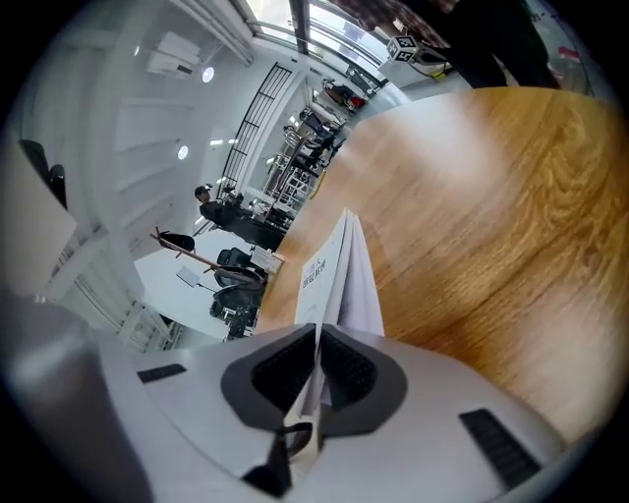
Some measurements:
(1) Compared with the point at 271,125, is the point at 300,252 closer to the camera? (Y/N)
Solution: Y.
(2) Could you check if the point at 445,182 is closer to the camera than 0.26 metres? (Y/N)
Solution: Y.
(3) What's the distance from my viewpoint to the point at 237,147, in m?
Solution: 4.53 metres.
